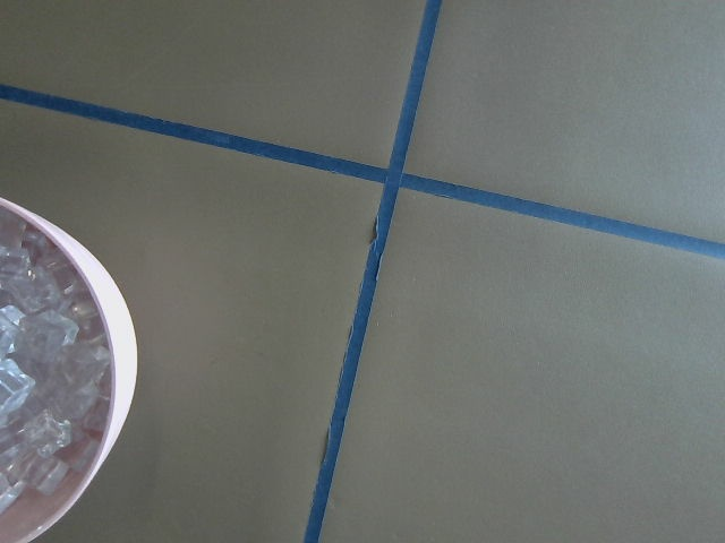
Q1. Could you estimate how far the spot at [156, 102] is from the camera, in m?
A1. 0.361 m or so.

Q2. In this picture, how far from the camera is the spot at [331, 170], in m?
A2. The spot at [331, 170] sits about 0.362 m away.

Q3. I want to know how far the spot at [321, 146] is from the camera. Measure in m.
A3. Roughly 0.361 m from the viewpoint.

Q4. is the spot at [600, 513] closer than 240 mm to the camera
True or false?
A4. False

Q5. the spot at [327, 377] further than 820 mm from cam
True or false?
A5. False

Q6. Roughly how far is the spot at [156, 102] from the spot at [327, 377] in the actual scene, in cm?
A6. It comes to 22.4 cm.

